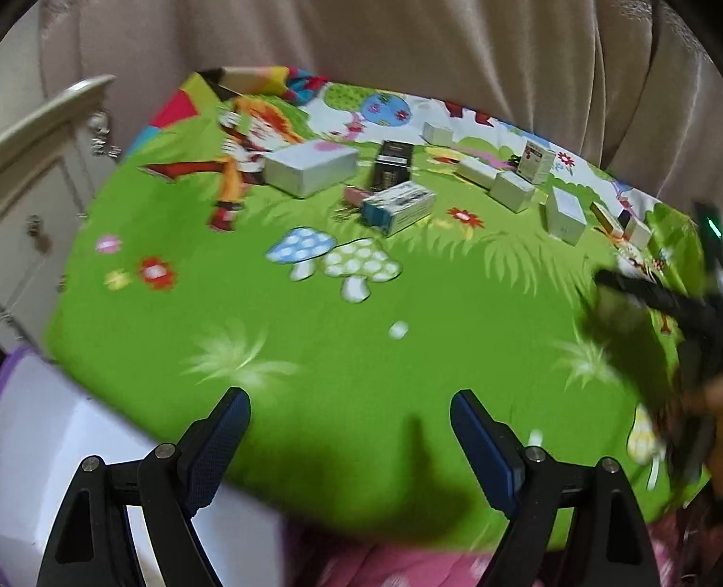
Q: Please compute the straight-line distance between the surface at (348,217) and the surface at (426,153).
1: 245 millimetres 2: 493 millimetres 3: 993 millimetres 4: 2001 millimetres
A: 1: 245 millimetres
Q: When you look at this picture and think about how far things are from the camera, which would you say is nearer, the surface at (426,153) or the surface at (516,302)?
1: the surface at (516,302) 2: the surface at (426,153)
A: 1: the surface at (516,302)
Q: What's the spatial distance between the surface at (229,333) and the surface at (291,355)?
1: 43 millimetres 2: 82 millimetres
A: 1: 43 millimetres
Q: distance from camera to the surface at (348,217)?
1: 931 millimetres 2: 266 millimetres 3: 498 millimetres
A: 2: 266 millimetres
Q: What distance is the surface at (256,394) from the camera at?
1: 304 millimetres 2: 1319 millimetres 3: 146 millimetres 4: 633 millimetres
A: 3: 146 millimetres
